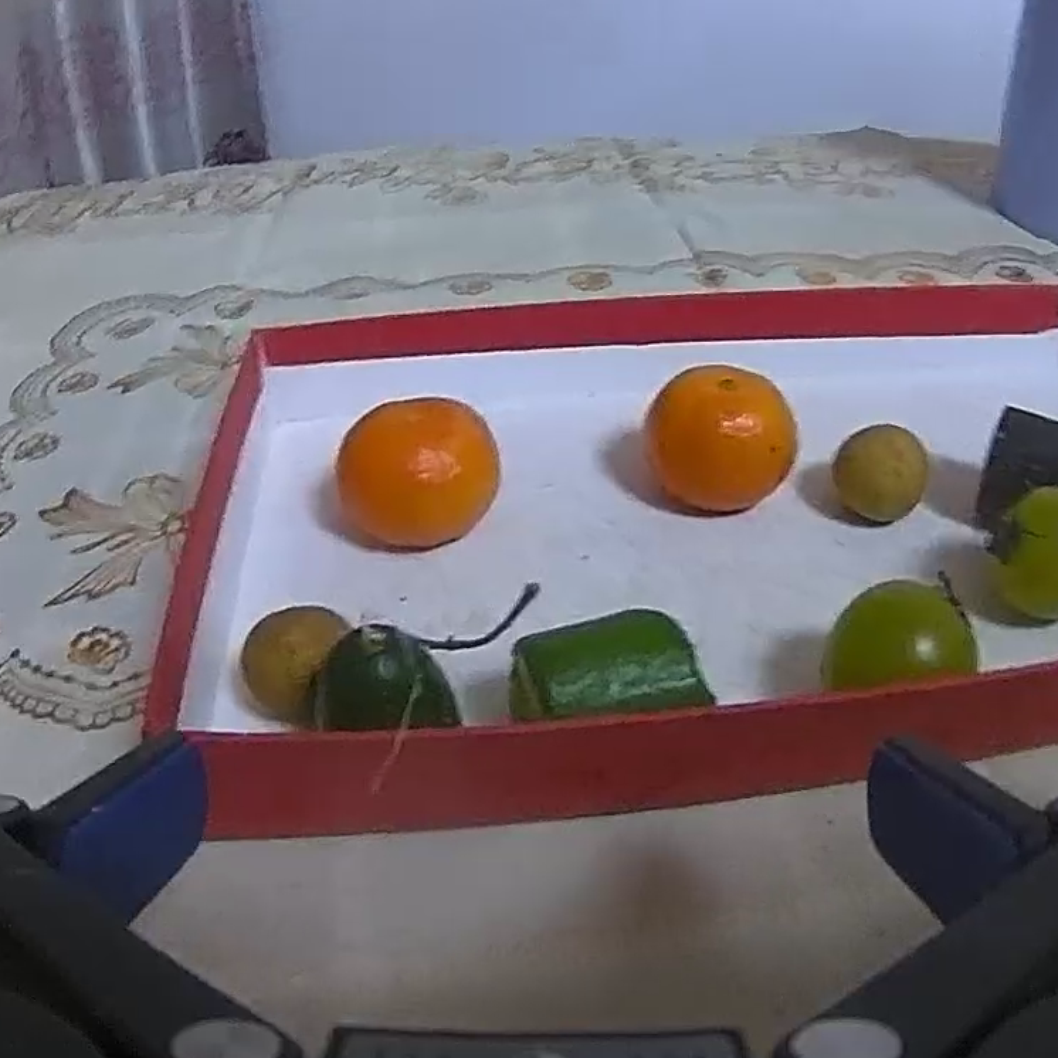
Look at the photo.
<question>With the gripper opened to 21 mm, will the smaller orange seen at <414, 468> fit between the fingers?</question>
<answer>No</answer>
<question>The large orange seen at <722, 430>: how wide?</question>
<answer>42 mm</answer>
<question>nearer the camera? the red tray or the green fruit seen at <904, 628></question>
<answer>The green fruit</answer>
